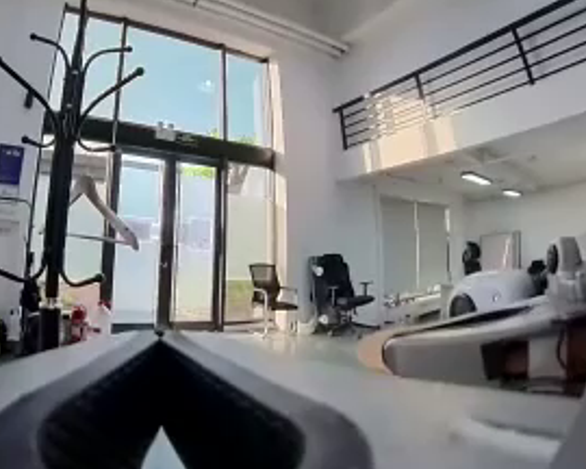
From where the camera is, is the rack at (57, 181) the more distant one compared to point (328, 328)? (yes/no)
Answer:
No
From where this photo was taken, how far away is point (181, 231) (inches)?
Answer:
168.1 in
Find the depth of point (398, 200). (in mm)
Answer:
6572 mm
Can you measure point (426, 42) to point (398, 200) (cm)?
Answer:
287.5 cm
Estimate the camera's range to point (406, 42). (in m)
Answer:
4.814 m
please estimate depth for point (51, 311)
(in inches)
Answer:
23.3 in
